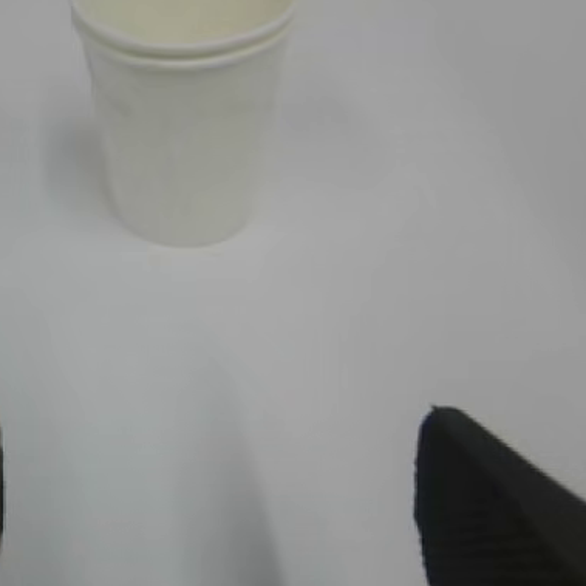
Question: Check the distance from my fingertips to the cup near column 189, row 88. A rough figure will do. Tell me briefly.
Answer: 123 millimetres away.

